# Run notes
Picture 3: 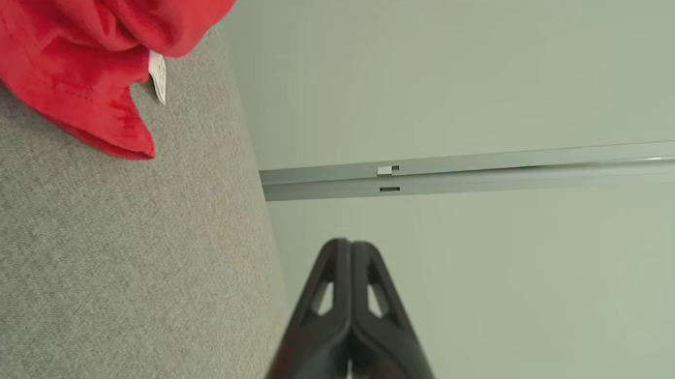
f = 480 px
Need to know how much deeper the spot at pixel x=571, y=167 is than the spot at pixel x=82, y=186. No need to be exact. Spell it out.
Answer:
five hundred forty-six millimetres
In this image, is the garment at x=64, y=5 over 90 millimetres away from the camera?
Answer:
yes
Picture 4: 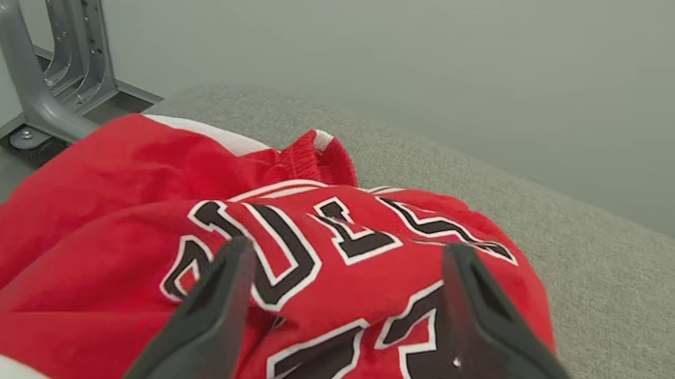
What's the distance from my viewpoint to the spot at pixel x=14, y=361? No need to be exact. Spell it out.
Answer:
one hundred thirty millimetres
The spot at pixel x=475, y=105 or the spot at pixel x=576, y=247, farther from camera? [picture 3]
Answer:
the spot at pixel x=576, y=247
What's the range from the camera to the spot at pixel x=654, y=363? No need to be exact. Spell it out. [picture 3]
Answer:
nine hundred twenty-five millimetres
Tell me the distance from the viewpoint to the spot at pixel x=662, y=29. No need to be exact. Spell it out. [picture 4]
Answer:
four hundred eighty-seven millimetres
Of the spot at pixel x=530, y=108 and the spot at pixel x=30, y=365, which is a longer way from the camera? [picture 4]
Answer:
the spot at pixel x=530, y=108
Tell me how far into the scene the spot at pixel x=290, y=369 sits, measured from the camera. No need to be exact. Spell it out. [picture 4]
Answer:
one hundred forty-three millimetres
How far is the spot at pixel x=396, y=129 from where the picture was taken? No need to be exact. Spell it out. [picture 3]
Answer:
seven hundred thirty-four millimetres
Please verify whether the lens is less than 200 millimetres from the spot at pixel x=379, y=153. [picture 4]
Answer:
no
